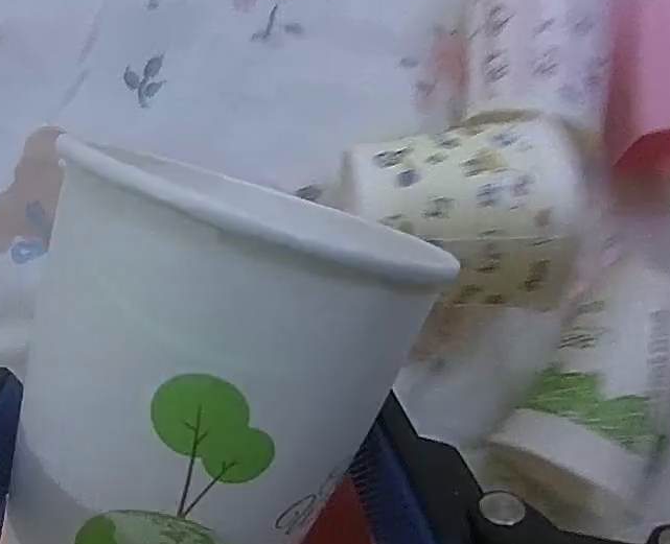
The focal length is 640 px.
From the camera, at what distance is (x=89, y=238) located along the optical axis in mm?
81

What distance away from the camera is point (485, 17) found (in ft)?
0.733

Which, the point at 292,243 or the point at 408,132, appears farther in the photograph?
the point at 408,132

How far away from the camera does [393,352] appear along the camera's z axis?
89 mm

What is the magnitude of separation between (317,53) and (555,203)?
4.43 inches

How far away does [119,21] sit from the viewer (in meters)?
0.224

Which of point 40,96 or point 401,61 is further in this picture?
point 401,61

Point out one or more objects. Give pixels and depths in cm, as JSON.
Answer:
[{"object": "white cup", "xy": [208, 385], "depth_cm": 7.8}]

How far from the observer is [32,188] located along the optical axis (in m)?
0.208

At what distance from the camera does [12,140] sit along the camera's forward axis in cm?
20.7

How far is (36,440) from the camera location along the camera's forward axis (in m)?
0.088

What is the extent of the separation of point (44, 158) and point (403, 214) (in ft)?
0.418

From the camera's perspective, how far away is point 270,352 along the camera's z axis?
0.078 meters

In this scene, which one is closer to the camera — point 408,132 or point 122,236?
point 122,236

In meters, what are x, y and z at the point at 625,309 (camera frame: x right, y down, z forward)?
(0.108, 0.015, 0.219)

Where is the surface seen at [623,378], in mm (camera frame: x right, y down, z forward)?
(101, 37, 206)

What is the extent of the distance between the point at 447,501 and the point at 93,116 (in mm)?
190

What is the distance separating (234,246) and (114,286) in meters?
0.018
